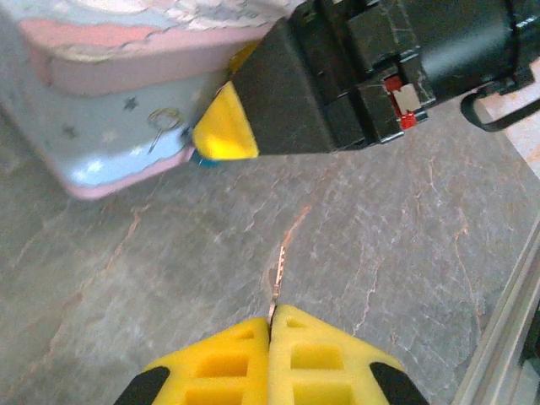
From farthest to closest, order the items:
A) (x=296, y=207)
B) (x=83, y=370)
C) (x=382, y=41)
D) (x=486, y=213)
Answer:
(x=486, y=213) > (x=296, y=207) > (x=83, y=370) > (x=382, y=41)

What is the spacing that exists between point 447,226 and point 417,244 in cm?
7.0

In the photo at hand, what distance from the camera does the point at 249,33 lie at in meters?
0.154

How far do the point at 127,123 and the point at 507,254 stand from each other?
46.0 centimetres

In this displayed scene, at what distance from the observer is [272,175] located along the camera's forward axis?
0.879ft

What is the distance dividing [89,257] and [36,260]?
24 millimetres

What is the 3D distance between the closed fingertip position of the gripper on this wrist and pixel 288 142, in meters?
0.080

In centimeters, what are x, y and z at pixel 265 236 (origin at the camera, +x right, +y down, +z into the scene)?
(0.0, 2.4, 23.9)

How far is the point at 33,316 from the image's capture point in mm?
154

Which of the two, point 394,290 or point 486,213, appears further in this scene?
point 486,213

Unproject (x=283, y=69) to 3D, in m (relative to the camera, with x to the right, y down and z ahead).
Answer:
(0.008, -0.056, 0.139)

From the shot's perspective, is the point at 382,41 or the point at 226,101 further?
the point at 226,101

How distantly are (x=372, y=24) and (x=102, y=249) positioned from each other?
0.548 ft

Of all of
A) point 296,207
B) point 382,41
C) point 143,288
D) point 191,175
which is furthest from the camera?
point 296,207

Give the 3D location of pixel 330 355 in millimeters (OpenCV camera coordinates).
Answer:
(14, 33, 71)

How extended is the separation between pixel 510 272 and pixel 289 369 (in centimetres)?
44.4

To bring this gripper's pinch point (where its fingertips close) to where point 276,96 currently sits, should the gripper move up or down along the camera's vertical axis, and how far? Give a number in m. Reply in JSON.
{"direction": "up", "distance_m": 0.080}

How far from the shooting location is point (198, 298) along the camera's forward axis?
0.196 meters

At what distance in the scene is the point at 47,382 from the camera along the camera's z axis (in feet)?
0.480

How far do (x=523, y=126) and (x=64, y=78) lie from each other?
744 millimetres

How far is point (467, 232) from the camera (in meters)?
0.383

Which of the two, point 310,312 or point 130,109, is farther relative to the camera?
point 310,312

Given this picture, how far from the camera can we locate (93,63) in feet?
0.338

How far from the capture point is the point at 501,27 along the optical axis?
0.122 meters

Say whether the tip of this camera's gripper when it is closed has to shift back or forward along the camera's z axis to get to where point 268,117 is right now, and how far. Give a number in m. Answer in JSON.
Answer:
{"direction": "forward", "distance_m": 0.051}

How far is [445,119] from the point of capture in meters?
0.490

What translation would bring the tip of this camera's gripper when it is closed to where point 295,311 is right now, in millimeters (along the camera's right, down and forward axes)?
(7, -5, -4)
